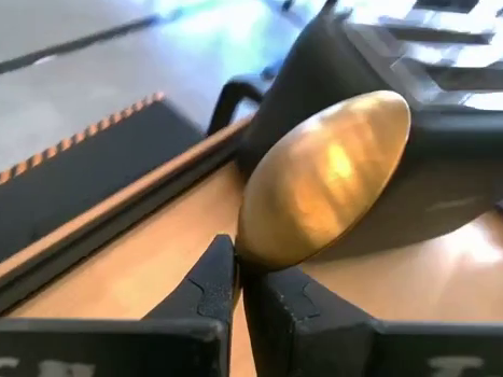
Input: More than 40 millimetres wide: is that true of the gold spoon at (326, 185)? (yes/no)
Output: no
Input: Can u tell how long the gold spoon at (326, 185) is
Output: roughly 50 millimetres
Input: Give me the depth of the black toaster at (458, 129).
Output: roughly 198 millimetres
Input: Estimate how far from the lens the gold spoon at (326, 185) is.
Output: roughly 71 millimetres
